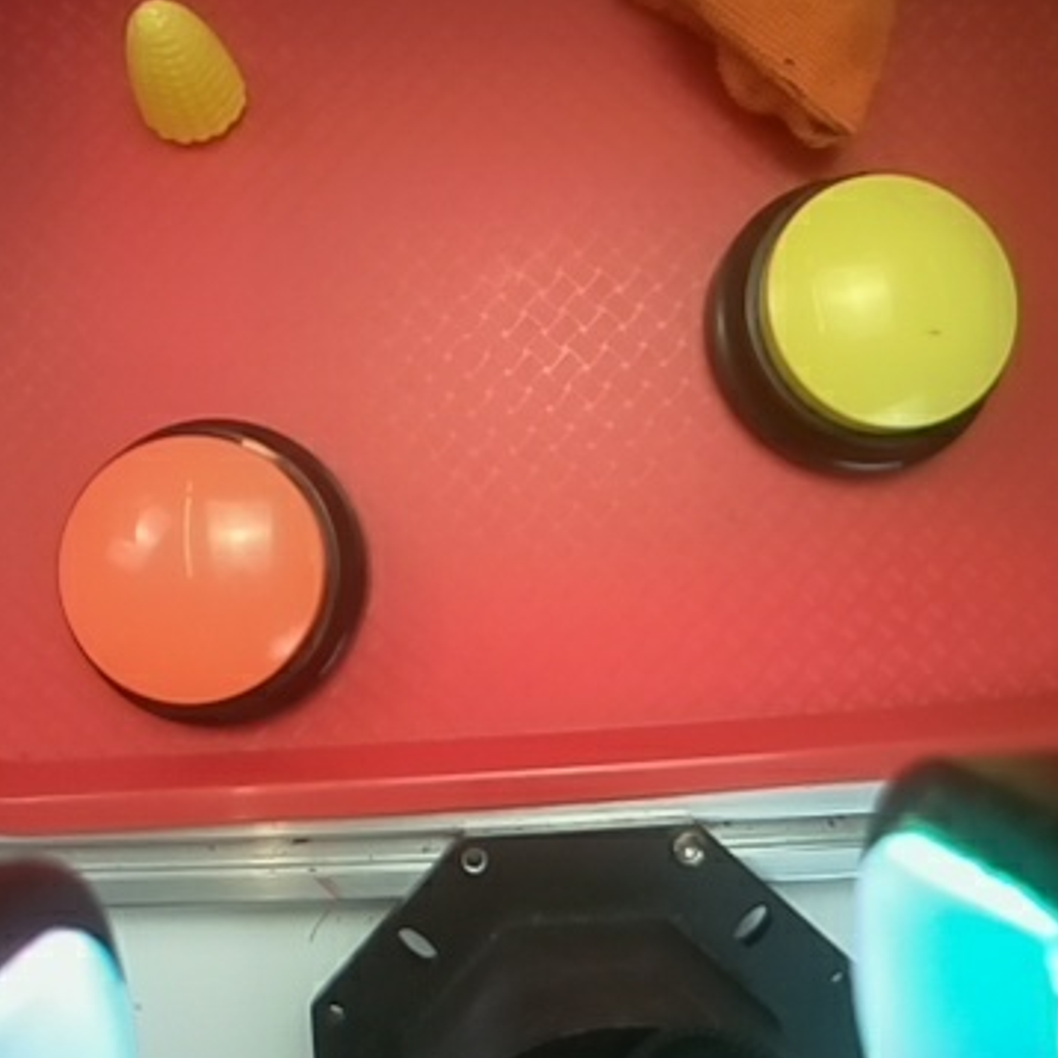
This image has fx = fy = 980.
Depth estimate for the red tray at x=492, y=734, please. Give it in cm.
I'd estimate 28.5 cm.
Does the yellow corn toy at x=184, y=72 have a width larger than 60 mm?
No
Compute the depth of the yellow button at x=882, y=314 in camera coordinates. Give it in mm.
It's about 254 mm away.
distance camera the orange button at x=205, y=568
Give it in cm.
About 24.9 cm.
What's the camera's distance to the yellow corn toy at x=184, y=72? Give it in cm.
The yellow corn toy at x=184, y=72 sits about 27.5 cm away.
